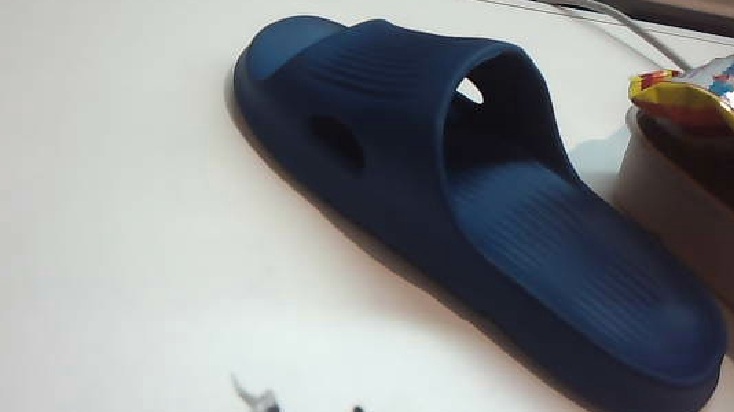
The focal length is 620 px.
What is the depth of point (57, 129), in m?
0.284
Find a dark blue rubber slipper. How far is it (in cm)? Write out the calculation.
Location: (468, 186)
Opposite edges: (286, 19), (722, 358)
Apparent span = √((722 - 286)² + (358 - 19)²) = 552 px
Actual span ≈ 26.6 cm
Depth = focal length · actual span / apparent span = 620 · 26.6 / 552 = 29.9 cm
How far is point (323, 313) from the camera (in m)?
0.247
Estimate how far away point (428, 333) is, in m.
0.253
